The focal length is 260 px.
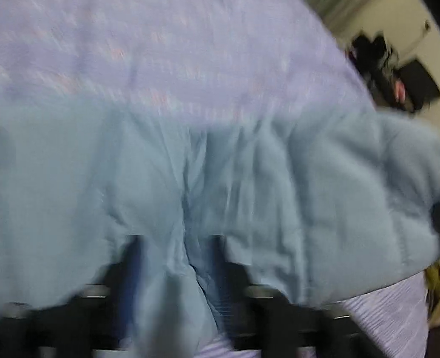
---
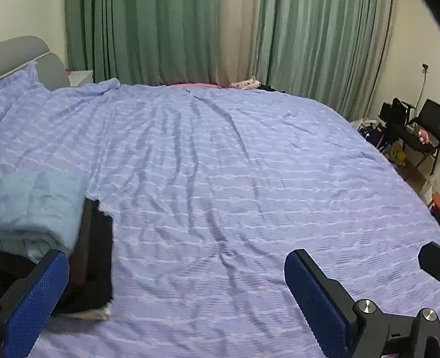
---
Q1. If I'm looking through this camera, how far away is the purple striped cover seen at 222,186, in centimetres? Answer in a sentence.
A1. The camera is separated from the purple striped cover seen at 222,186 by 80 centimeters.

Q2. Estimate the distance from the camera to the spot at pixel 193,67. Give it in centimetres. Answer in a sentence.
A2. The spot at pixel 193,67 has a depth from the camera of 232 centimeters.

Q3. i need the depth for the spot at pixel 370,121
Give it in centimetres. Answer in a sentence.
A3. The spot at pixel 370,121 sits 259 centimeters from the camera.

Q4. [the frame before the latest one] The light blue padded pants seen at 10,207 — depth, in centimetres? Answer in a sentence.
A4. Measured from the camera, the light blue padded pants seen at 10,207 are 13 centimeters away.

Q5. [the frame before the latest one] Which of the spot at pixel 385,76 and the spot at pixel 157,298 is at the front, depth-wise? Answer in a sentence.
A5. Depth-wise, of the spot at pixel 385,76 and the spot at pixel 157,298, the nearer is the spot at pixel 157,298.

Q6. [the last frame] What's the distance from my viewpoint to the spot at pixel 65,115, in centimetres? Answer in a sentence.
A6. From the lens, the spot at pixel 65,115 is about 87 centimeters away.

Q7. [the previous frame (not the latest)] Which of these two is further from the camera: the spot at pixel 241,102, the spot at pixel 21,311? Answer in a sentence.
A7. For the spot at pixel 241,102 versus the spot at pixel 21,311, the deeper object is the spot at pixel 241,102.

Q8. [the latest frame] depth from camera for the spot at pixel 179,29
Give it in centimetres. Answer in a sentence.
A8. The range from the camera to the spot at pixel 179,29 is 205 centimeters.

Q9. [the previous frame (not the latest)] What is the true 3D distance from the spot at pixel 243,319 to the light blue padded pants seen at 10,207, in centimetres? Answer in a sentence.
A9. In the real scene, the spot at pixel 243,319 and the light blue padded pants seen at 10,207 are separated by 16 centimeters, point to point.

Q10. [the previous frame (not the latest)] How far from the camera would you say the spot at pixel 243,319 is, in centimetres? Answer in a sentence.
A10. The estimated depth of the spot at pixel 243,319 from the camera is 7 centimeters.

